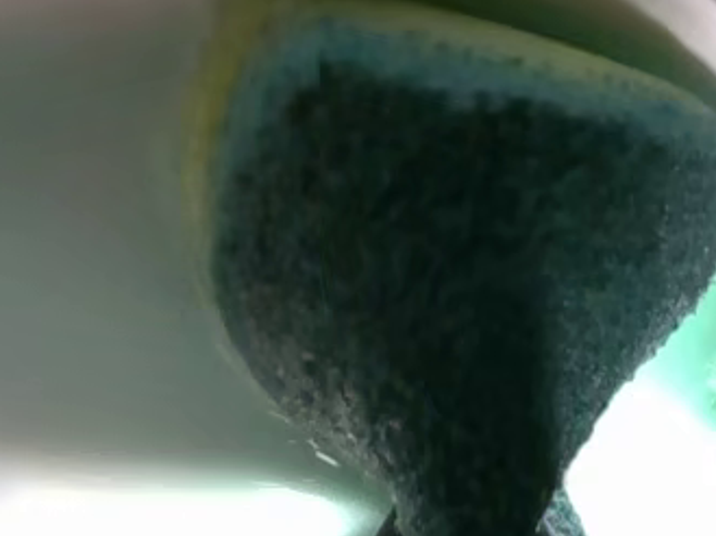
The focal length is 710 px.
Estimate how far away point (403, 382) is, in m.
0.088
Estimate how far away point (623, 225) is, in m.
0.091
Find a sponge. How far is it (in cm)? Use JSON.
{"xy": [475, 199], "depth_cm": 8.2}
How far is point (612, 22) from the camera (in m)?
0.089
